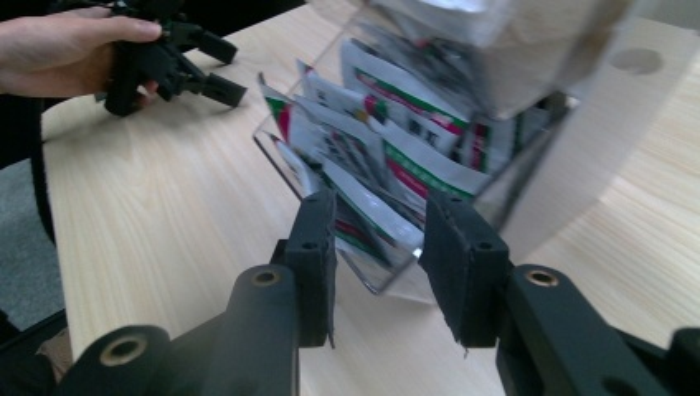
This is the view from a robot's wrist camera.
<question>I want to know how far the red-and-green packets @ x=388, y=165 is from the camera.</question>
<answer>The red-and-green packets @ x=388, y=165 has a depth from the camera of 17.0 cm.</answer>
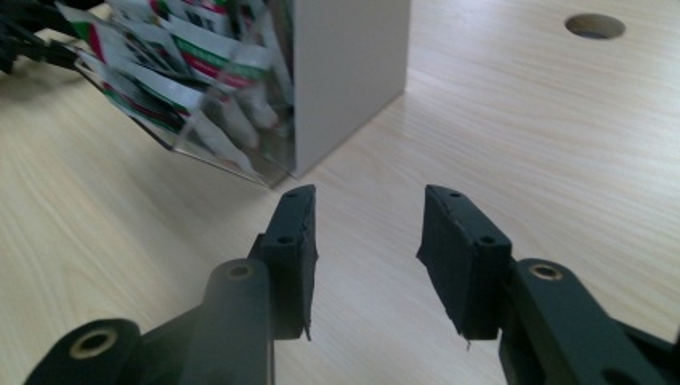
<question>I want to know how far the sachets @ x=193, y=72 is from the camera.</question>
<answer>The sachets @ x=193, y=72 has a depth from the camera of 19.7 cm.</answer>
